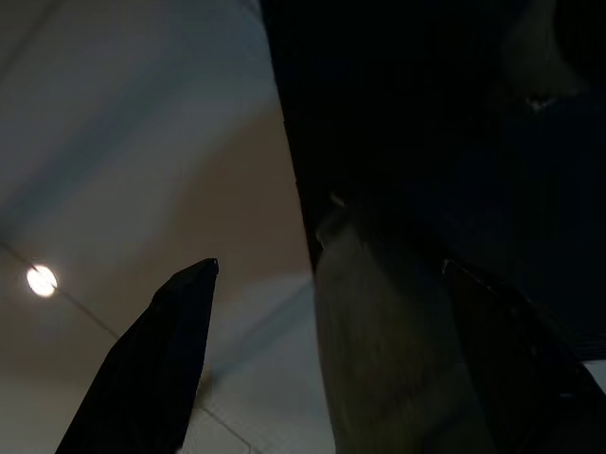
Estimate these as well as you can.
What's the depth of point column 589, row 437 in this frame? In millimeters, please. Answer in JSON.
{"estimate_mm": 65}
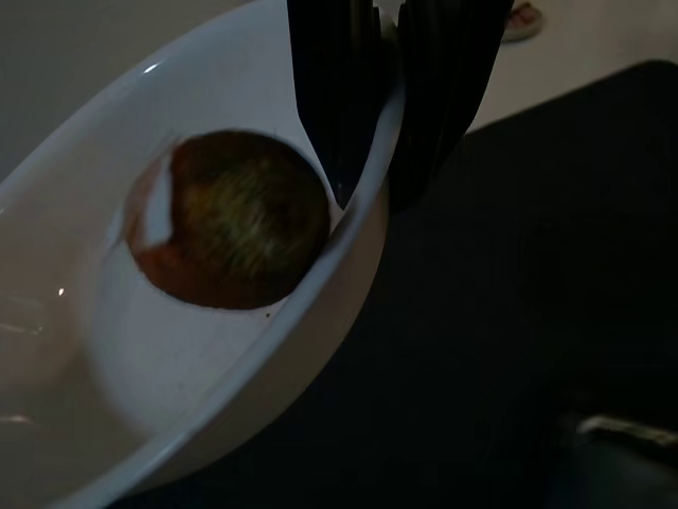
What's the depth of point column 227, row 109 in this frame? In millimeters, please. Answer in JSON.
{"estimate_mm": 160}
